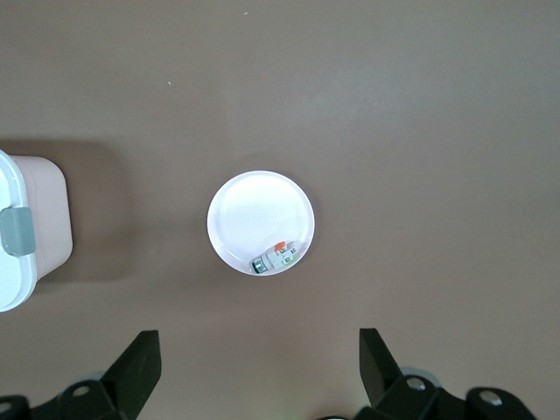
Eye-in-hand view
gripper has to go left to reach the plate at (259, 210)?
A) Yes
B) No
A)
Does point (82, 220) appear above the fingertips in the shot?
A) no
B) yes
B)
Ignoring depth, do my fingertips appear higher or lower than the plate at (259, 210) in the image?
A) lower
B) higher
A)
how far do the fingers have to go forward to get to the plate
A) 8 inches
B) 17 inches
B)
